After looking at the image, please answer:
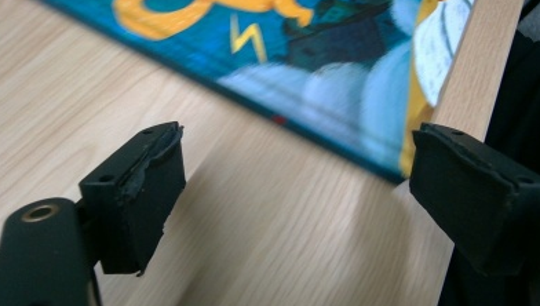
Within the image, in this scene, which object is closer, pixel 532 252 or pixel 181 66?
pixel 532 252

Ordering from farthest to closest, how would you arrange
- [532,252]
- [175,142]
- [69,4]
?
[69,4] > [175,142] > [532,252]

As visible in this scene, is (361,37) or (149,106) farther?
(361,37)

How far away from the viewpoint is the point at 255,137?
11.6 centimetres

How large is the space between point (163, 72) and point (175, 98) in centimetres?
1.4

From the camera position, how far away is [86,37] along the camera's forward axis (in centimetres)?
13.0

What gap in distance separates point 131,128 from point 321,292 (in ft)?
0.293

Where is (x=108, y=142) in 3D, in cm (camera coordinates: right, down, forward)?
(-6.0, -0.4, 11.1)

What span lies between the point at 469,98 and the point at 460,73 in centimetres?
1.3

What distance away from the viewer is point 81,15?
0.440ft

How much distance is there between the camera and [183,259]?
0.097 metres

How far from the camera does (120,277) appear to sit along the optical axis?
0.311 feet

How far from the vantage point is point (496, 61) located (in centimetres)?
13.8

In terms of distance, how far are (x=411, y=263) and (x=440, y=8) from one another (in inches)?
5.06

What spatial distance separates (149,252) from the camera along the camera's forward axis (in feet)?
0.234

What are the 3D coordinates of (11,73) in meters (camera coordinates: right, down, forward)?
(-0.103, -0.032, 0.121)

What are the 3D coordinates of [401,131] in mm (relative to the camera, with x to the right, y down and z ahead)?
(54, -9, 120)

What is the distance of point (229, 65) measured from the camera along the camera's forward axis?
0.128 meters

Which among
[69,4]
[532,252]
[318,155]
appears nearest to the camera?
[532,252]

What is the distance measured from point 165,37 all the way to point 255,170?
0.240 ft

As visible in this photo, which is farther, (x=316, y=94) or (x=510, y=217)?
(x=316, y=94)

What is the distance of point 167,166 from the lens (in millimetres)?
82

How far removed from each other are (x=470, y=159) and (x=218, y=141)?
81 mm
